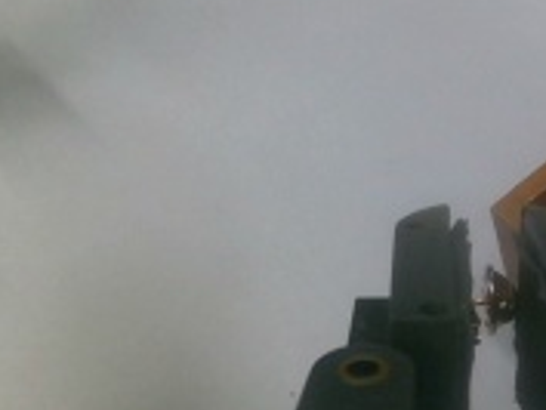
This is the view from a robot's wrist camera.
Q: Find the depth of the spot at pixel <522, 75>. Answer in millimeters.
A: Its depth is about 257 millimeters.
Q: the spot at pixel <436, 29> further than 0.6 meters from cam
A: no
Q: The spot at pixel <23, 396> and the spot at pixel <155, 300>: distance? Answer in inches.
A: Somewhere around 2.2 inches.
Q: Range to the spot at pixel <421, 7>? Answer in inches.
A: 12.2 inches or so.
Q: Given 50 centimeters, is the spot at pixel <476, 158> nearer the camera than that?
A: yes
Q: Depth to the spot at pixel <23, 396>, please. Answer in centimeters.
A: The spot at pixel <23, 396> sits about 26.1 centimeters away.
